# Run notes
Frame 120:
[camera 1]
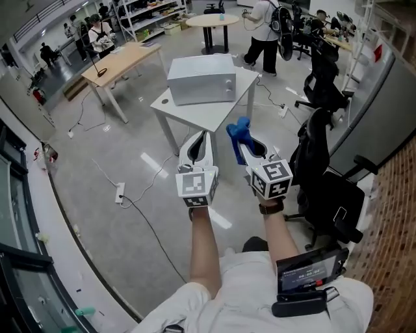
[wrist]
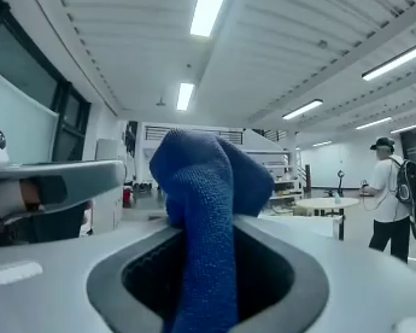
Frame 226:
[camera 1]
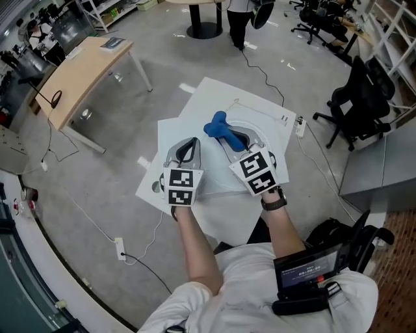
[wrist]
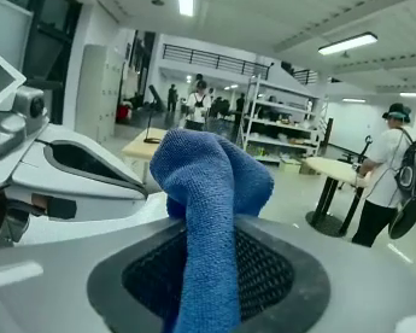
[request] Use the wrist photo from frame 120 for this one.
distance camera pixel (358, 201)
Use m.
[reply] 2.23 m
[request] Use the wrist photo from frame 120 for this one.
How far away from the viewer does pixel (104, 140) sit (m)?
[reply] 3.22 m
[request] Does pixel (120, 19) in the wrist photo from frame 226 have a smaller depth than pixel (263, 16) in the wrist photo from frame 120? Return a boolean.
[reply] False
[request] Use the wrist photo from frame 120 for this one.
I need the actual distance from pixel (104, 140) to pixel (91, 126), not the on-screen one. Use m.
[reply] 0.41 m
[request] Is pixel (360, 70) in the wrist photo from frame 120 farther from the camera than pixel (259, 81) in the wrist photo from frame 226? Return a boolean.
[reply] False
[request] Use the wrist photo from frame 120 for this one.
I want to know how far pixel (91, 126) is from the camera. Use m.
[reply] 3.16 m
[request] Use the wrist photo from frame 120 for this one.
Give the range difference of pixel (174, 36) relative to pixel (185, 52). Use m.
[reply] -0.31 m
